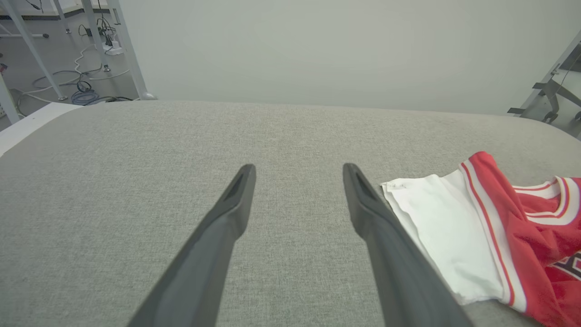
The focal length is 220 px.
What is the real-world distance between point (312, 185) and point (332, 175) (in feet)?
0.101

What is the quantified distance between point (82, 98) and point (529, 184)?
152.6 cm

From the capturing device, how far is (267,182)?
9.86 inches

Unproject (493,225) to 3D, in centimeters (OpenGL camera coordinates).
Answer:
(21.7, -7.3, -22.8)

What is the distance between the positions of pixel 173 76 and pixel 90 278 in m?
0.553

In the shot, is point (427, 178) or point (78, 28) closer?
point (427, 178)

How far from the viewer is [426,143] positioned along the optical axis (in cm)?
34.1

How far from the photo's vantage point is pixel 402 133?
1.169 ft

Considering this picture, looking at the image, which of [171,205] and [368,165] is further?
[368,165]

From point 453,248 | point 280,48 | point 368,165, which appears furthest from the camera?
point 280,48

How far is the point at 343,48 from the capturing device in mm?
558

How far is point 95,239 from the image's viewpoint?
7.42 inches

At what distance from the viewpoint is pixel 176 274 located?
57mm

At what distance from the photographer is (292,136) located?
32.0 cm

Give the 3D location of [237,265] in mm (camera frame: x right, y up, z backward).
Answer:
(-44, -91, -183)

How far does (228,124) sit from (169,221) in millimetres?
169

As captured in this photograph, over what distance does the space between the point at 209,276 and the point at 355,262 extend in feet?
0.546

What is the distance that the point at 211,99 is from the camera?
0.642 meters

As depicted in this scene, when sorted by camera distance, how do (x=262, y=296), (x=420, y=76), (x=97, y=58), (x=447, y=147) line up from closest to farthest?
(x=262, y=296) < (x=447, y=147) < (x=420, y=76) < (x=97, y=58)

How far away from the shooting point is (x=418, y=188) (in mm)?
259

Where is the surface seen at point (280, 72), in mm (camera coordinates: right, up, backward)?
(-26, 225, -595)

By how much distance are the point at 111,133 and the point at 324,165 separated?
0.295 meters
